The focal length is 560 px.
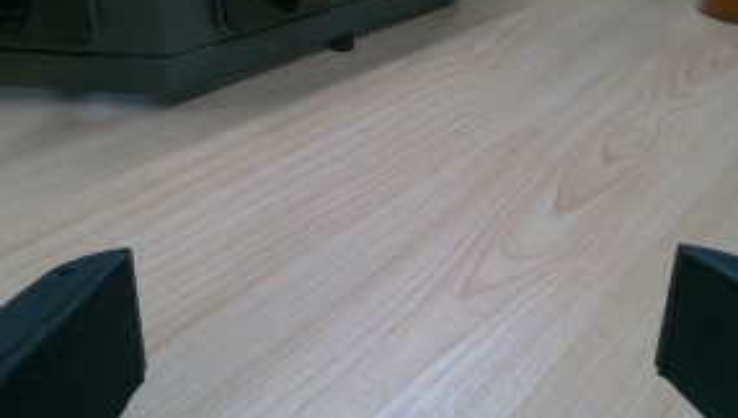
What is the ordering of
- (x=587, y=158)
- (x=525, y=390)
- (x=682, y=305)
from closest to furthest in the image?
1. (x=682, y=305)
2. (x=525, y=390)
3. (x=587, y=158)

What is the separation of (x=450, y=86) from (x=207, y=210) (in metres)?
0.173

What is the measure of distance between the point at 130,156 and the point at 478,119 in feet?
0.594

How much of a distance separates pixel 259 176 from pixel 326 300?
3.18 inches

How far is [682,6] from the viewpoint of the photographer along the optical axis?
47.8cm

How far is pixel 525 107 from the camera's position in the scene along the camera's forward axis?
32.6 centimetres

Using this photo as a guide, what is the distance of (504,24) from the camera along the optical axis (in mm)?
423

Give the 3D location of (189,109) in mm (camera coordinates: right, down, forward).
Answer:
(-96, -53, 297)

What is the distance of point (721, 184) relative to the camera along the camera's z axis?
28.2 cm

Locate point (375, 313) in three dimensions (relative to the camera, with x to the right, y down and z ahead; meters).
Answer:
(0.002, 0.037, 0.198)

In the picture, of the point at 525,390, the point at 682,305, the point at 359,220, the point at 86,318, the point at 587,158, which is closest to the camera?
the point at 86,318

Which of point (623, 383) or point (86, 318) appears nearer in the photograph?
point (86, 318)

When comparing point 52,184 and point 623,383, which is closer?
point 623,383

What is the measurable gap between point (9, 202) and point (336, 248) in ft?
0.461

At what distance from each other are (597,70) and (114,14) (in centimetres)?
28.8

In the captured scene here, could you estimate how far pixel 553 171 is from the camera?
278mm

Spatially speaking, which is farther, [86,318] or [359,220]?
[359,220]

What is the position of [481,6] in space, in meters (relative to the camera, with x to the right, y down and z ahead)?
(0.087, -0.157, 0.449)

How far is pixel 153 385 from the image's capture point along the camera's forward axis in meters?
0.167

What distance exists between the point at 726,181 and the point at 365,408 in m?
0.223

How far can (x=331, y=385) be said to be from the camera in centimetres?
17.4

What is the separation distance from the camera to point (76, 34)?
267mm

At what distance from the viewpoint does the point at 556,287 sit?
0.710ft
